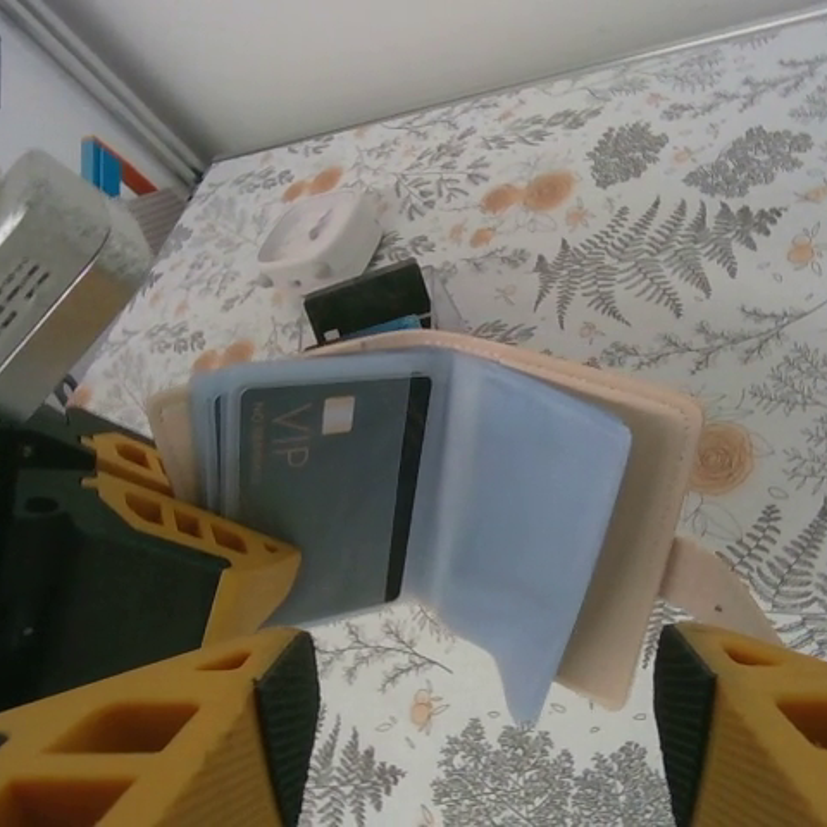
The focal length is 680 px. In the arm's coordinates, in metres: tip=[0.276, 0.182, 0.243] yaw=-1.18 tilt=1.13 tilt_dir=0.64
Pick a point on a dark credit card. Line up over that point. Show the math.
Dark credit card: pixel (317, 483)
Where the gripper would land: (762, 799)
Offset right in the image ≈ -0.077 m
Offset up in the image ≈ 0.068 m
Image right, in the arm's axes = (cos(yaw), sin(yaw)) = (cos(-1.18), sin(-1.18)) = (0.381, -0.925)
Image up, in the arm's axes = (-sin(yaw), cos(yaw)) = (0.925, 0.381)
Move = offset right × image right + offset up × image up = -0.077 × (0.381, -0.925) + 0.068 × (0.925, 0.381) = (0.034, 0.097) m
Goal = tip + move = (0.276, 0.182) + (0.034, 0.097) = (0.310, 0.279) m
Distance to move = √(0.034² + 0.097²) = 0.103 m
Lined up already (within 0.02 m)? 0.103 ≥ 0.02, so no
